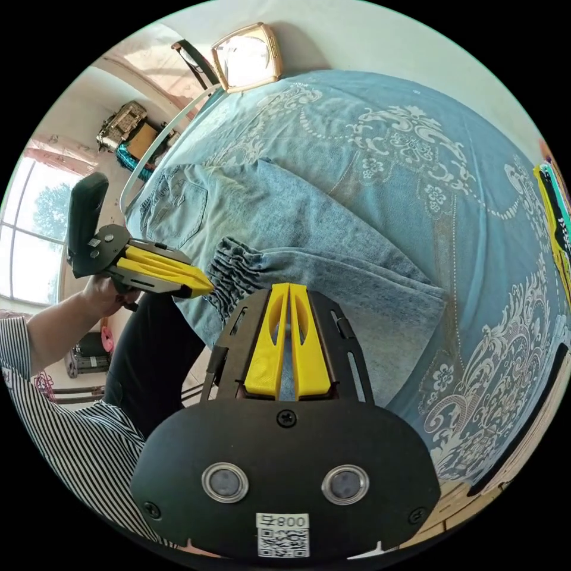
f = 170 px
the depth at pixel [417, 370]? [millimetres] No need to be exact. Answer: 183 mm.
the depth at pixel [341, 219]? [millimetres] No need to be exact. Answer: 237 mm.
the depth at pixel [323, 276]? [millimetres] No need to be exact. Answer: 230 mm.
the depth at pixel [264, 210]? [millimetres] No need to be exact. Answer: 300 mm.
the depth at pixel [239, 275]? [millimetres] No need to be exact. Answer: 266 mm.
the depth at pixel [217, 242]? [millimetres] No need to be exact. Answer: 322 mm.
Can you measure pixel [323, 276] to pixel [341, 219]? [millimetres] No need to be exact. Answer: 96 mm.
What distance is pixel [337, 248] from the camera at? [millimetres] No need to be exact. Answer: 242 mm.
